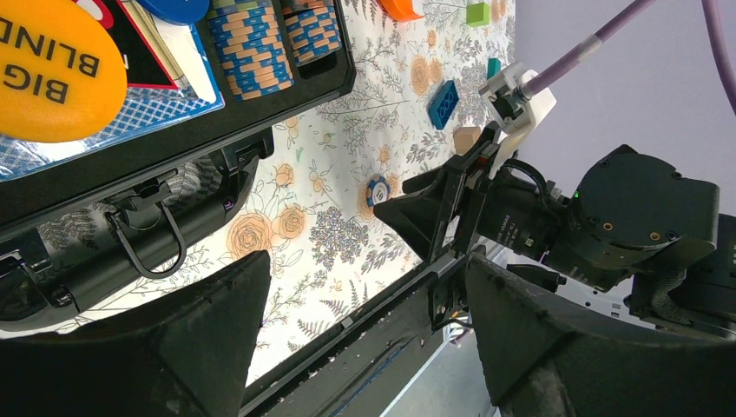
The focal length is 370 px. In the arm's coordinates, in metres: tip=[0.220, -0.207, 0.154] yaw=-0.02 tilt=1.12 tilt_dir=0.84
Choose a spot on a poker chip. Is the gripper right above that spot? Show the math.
Poker chip: at (379, 188)
Spot straight below the gripper: (200, 228)
Error right in the image ≈ 0.214 m
Error up in the image ≈ 0.012 m
Image right, in the arm's axes = (cos(yaw), sin(yaw)) = (cos(-0.02), sin(-0.02)) = (1.000, -0.020)
Image up, in the arm's axes = (-sin(yaw), cos(yaw)) = (0.020, 1.000)
Move = error right * image right + error up * image up = 0.214 * (1.000, -0.020) + 0.012 * (0.020, 1.000) = (0.214, 0.008) m
Goal = tip + move = (0.220, -0.207) + (0.214, 0.008) = (0.434, -0.199) m
Distance to move = sqrt(0.214^2 + 0.008^2) = 0.214 m
Lined up (within 0.02 m)? 0.214 >= 0.02, so no
